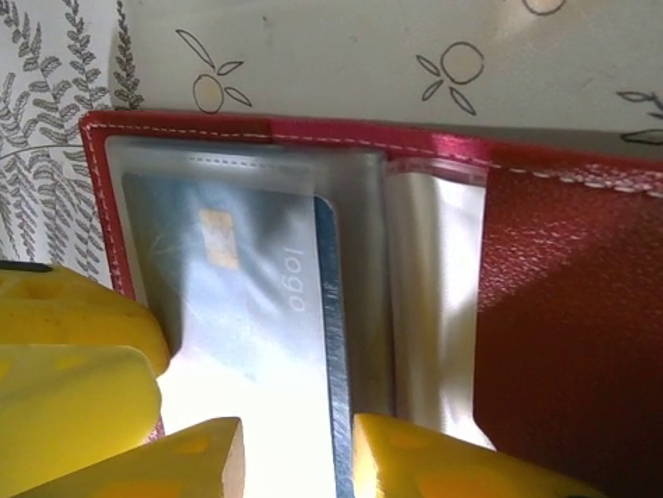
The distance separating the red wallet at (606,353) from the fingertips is 5 cm.
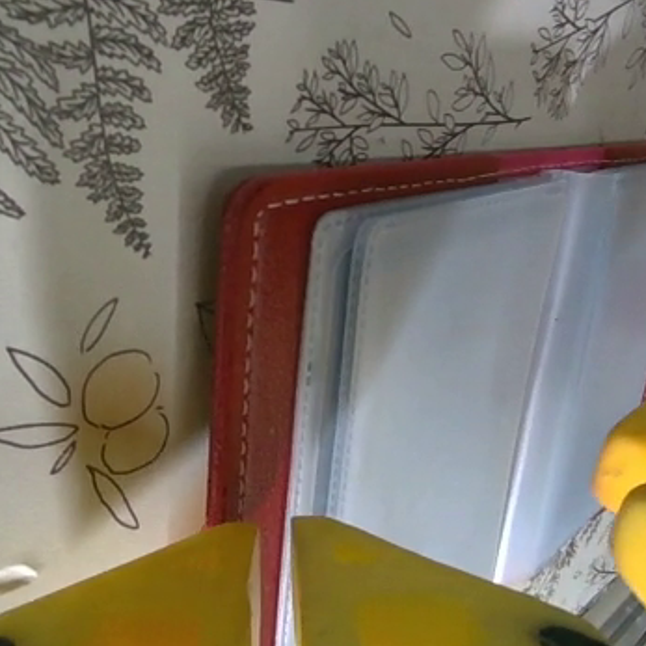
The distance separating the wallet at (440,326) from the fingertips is 5 cm.
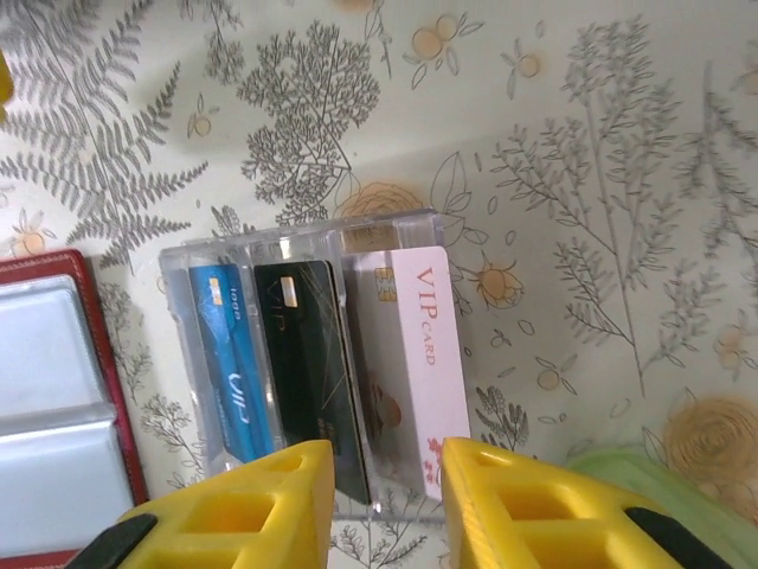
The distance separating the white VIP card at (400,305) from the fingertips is 6 cm.
